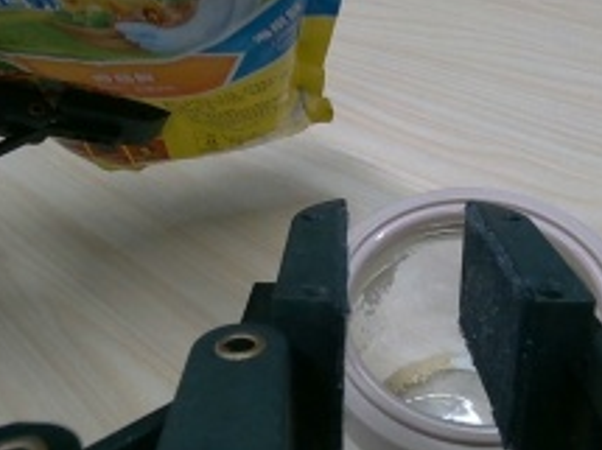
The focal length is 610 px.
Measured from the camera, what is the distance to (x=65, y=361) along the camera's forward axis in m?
0.27

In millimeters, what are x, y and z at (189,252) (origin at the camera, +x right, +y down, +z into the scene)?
(-53, 13, 300)

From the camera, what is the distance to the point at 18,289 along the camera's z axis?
0.986 ft

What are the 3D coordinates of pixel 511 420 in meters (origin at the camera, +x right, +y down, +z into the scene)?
(0.028, 0.026, 0.078)

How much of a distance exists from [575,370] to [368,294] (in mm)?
96

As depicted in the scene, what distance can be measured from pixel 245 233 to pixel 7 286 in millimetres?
115

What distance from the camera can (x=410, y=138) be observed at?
33.6cm

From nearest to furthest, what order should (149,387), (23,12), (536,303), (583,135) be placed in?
(536,303), (23,12), (149,387), (583,135)

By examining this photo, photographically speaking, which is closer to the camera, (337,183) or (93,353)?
(93,353)

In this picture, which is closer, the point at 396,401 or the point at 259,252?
the point at 396,401

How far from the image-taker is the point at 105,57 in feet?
0.56

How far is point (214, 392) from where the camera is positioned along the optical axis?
0.06 metres

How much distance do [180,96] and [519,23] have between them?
292 mm

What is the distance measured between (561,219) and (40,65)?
0.15m

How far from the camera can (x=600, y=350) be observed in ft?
0.23

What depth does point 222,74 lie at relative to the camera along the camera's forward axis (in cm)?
19.1

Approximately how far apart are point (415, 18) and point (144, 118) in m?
0.26

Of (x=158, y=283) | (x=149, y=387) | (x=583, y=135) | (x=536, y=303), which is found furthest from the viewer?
(x=583, y=135)

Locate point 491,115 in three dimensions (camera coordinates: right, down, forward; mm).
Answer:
(109, -62, 338)

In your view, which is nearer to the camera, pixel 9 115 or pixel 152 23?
pixel 152 23

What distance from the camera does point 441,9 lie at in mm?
430

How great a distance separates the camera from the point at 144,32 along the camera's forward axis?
6.28 inches

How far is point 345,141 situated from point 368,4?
0.16 meters
